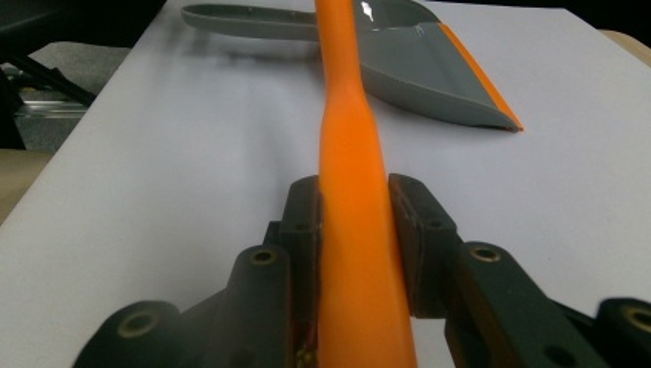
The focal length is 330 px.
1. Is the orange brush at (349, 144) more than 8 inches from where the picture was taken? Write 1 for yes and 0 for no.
0
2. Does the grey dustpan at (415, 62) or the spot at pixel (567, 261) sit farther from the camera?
grey dustpan at (415, 62)
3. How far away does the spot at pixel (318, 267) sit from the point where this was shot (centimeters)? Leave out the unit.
7.8
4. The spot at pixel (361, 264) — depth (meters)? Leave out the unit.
0.077
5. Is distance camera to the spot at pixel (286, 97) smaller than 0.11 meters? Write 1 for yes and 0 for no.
0
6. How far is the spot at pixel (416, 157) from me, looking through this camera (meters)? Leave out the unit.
0.215
